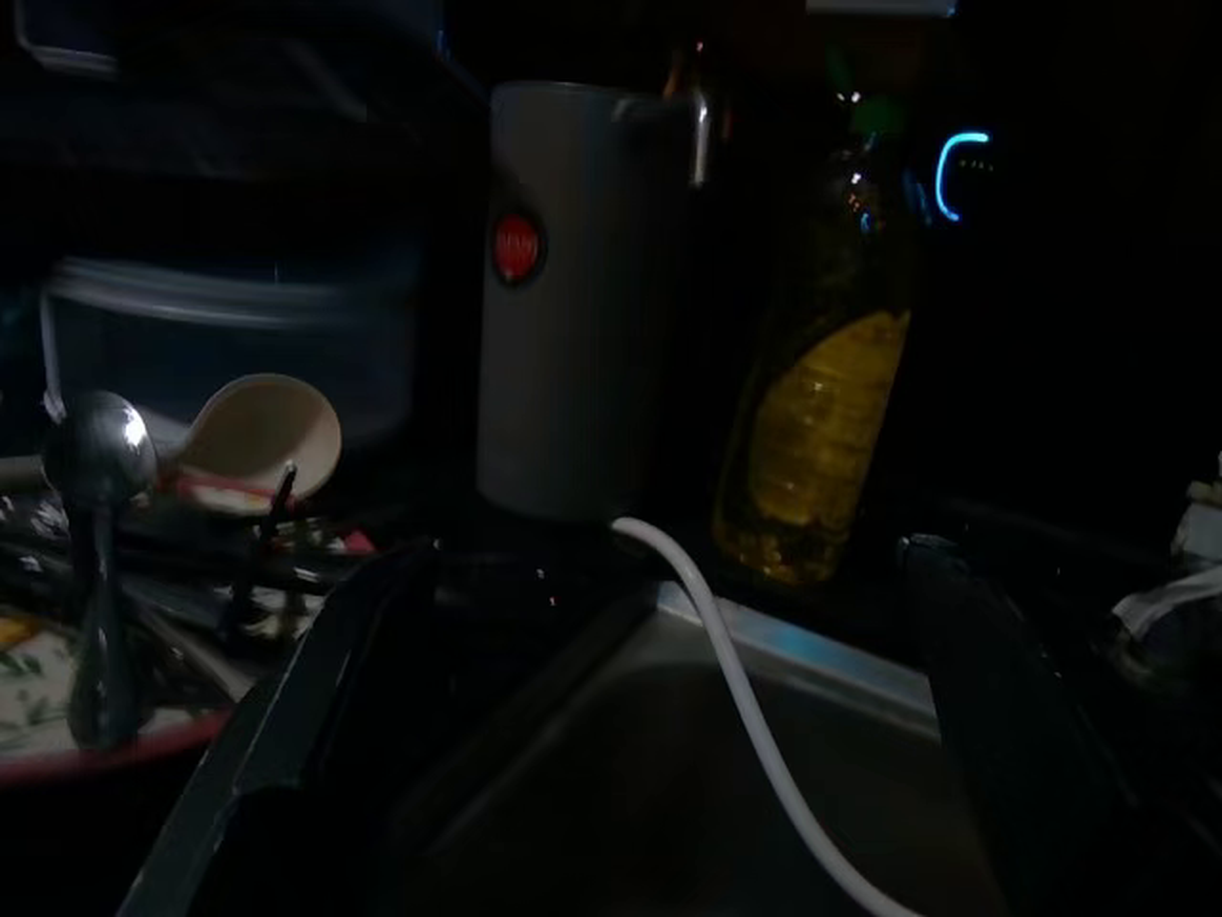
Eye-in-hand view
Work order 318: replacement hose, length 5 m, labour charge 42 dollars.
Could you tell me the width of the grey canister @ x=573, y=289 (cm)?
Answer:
11.6
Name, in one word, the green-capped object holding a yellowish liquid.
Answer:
Bottle
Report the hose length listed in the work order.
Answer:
5 m
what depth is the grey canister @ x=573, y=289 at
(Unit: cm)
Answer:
42.1
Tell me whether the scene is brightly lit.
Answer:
No, the scene is very dark.
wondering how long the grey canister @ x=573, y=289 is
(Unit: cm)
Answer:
23.9
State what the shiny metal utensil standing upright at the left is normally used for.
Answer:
It is normally used for scooping, stirring or eating food.
